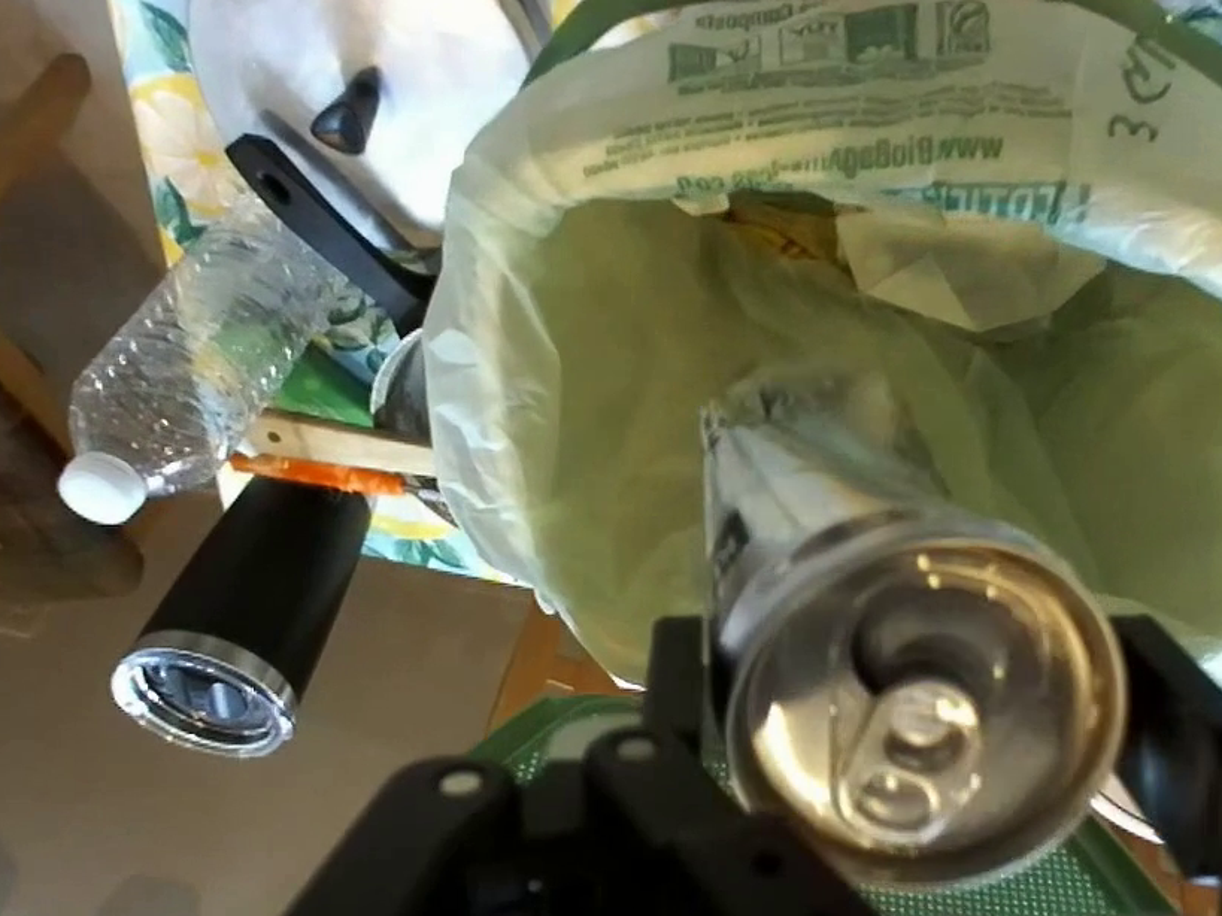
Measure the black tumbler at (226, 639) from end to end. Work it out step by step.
Real span ~ 15.1 cm
Edge pixels: (186, 745), (287, 482)
Span in pixels = sqrt((287 - 186)**2 + (745 - 482)**2) = 282 px
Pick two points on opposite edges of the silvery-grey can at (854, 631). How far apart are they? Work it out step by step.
Real span ~ 5.2 cm
Edge pixels: (714, 642), (1102, 614)
Span in pixels = sqrt((1102 - 714)**2 + (642 - 614)**2) = 389 px
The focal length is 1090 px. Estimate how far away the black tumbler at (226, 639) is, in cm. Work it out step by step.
Depth = focal length * real span / span in pixels = 1090 * 15.1 / 282 = 58.4 cm
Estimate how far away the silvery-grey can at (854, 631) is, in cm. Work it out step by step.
Depth = focal length * real span / span in pixels = 1090 * 5.2 / 389 = 14.6 cm
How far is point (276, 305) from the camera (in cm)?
51.3
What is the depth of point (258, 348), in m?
0.493
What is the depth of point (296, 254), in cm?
52.5
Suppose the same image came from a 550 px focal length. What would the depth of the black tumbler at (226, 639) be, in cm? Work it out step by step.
Depth = focal length * real span / span in pixels = 550 * 15.1 / 282 = 29.5 cm
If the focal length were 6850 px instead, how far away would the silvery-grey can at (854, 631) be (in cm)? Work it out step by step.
Depth = focal length * real span / span in pixels = 6850 * 5.2 / 389 = 91.6 cm
